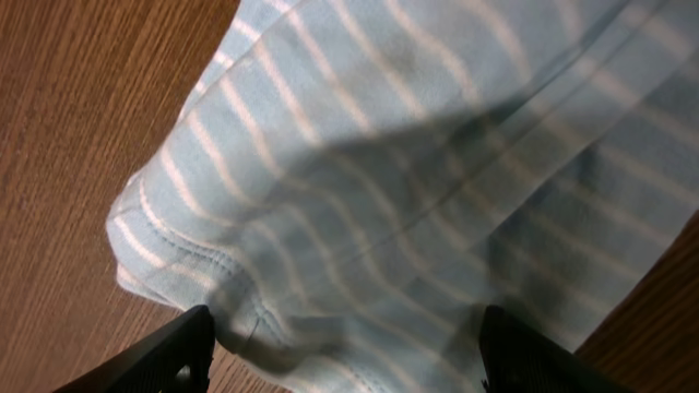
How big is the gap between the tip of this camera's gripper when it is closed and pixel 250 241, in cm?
3.5

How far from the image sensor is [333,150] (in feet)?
0.284

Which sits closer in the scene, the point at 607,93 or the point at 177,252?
the point at 607,93

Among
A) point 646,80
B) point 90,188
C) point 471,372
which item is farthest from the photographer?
point 90,188

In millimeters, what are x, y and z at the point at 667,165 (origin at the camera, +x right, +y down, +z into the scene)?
(71, -7, 79)

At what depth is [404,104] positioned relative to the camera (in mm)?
81

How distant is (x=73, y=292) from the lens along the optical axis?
5.42 inches

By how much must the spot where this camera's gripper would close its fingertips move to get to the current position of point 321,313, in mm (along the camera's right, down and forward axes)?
(-7, -1, 6)

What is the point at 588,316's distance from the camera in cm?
8.7

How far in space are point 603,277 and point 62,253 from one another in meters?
0.180

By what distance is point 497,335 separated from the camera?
85 mm

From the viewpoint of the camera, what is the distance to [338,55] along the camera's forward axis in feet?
0.274

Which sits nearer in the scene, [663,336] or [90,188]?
[663,336]

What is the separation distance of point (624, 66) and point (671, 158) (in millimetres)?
24

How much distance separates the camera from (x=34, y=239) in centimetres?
13.8

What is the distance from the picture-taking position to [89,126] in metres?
0.122

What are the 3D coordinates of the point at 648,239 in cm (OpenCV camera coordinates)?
(7.0, 1.0, 8.2)

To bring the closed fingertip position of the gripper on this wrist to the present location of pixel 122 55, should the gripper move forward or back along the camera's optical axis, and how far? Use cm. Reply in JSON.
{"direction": "forward", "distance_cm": 1.9}

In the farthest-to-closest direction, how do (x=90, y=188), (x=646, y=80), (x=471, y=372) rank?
(x=90, y=188), (x=471, y=372), (x=646, y=80)

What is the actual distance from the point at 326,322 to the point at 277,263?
0.022 metres

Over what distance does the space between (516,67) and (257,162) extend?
6.4cm

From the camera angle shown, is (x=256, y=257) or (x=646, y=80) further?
(x=256, y=257)

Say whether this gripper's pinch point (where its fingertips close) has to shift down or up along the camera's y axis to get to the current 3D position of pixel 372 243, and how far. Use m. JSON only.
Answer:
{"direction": "up", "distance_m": 0.022}

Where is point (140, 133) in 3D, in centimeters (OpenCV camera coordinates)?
(-7.0, -2.1, 11.8)

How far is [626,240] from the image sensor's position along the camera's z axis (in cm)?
8.3

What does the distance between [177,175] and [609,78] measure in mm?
105
